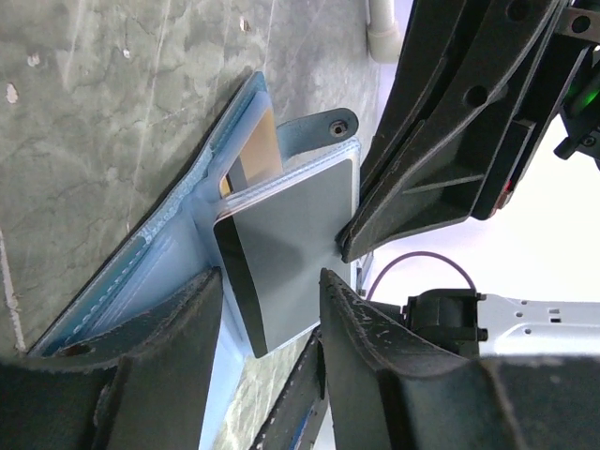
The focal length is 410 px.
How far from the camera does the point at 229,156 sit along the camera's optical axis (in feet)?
0.49

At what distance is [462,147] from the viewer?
186mm

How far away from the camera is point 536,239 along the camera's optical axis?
65.2cm

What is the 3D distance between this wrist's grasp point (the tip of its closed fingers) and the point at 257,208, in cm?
2.8

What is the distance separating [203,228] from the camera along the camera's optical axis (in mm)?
136

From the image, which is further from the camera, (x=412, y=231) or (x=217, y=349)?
(x=412, y=231)

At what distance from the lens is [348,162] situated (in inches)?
5.70

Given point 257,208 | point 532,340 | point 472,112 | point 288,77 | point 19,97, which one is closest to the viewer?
point 19,97

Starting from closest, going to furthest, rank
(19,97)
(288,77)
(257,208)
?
(19,97), (257,208), (288,77)

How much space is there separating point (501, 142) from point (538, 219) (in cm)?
54.6

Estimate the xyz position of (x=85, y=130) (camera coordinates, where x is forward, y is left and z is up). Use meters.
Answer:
(0.096, 0.052, 0.023)

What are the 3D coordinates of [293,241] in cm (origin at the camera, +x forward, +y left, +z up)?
(15.1, 0.2, -0.6)

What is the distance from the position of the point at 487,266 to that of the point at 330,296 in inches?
25.62

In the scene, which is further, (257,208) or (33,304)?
(257,208)

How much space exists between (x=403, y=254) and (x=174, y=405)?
0.68 meters

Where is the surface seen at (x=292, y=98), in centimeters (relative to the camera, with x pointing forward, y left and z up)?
(23.7, 0.5, 7.4)

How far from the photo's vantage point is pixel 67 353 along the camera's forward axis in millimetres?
74

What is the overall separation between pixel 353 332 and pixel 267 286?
74 mm

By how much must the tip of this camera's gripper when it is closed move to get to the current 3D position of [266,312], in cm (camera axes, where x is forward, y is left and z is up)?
(1.5, 0.2, -1.7)

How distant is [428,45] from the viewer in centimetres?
16.8

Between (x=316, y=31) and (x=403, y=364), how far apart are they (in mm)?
254

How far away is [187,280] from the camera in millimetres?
139

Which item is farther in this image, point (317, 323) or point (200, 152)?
point (317, 323)

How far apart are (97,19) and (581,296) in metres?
0.76

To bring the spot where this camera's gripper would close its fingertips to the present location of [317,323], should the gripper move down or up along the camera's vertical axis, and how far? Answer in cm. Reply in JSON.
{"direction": "down", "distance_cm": 2.8}

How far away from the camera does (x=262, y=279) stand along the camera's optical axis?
0.503 ft

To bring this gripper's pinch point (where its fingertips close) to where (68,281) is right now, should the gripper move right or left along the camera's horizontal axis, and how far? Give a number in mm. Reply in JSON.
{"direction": "left", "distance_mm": 45}
